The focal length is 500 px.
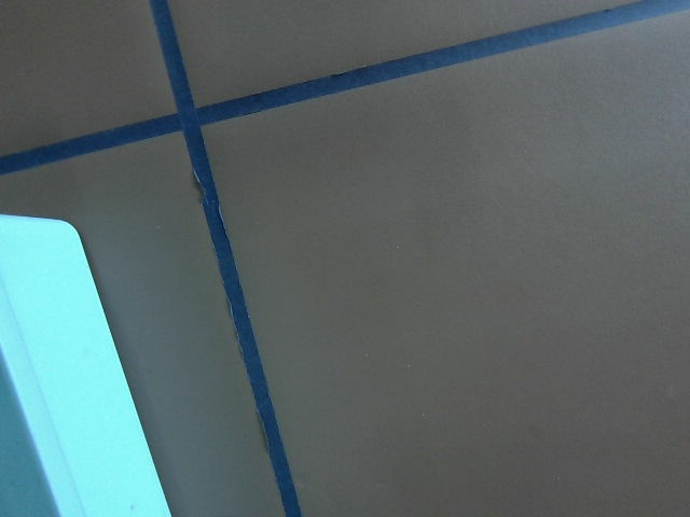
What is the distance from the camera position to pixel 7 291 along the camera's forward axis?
0.644ft

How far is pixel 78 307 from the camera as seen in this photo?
0.248m

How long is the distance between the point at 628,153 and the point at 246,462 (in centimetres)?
29.6

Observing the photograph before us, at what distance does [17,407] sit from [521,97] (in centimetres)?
28.9

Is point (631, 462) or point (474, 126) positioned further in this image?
point (631, 462)

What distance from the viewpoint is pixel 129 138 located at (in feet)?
0.940

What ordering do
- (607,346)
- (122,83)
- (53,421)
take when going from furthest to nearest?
(607,346)
(122,83)
(53,421)

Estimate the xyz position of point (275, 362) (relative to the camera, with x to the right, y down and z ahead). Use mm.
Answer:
(-43, 64, 303)

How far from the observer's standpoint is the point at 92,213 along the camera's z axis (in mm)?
291

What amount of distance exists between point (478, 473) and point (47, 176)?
315mm

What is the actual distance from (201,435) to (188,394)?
0.027 m

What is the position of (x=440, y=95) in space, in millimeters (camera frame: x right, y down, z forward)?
(54, -93, 288)

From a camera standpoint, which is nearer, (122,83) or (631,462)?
(122,83)

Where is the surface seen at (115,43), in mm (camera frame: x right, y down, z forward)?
(-130, -121, 281)

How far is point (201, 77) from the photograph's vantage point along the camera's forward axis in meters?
0.284

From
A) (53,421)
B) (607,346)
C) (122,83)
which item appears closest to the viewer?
(53,421)

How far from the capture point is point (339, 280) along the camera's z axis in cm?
29.8

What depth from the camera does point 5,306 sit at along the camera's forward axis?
194 millimetres

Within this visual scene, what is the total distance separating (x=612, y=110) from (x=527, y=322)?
0.134 metres

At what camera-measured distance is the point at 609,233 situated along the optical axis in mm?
298

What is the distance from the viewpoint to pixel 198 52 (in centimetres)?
28.3

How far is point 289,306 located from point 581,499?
0.730ft
